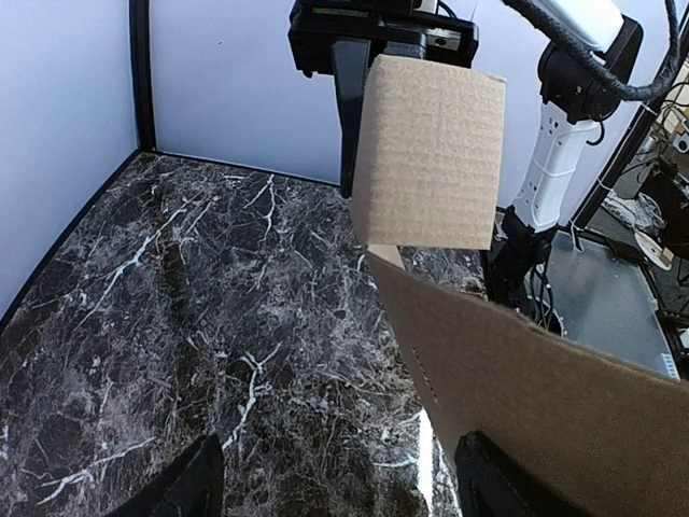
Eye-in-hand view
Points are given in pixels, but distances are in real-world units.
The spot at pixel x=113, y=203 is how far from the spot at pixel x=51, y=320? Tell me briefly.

About 250 millimeters.

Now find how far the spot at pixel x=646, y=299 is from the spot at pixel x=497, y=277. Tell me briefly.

Roughly 473 millimeters.

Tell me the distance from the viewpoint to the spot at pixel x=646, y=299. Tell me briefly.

Close to 663 millimeters.

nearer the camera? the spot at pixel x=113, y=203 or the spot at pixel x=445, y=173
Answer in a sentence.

The spot at pixel x=445, y=173 sits closer.

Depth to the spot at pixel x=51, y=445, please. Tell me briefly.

Close to 295 millimeters.

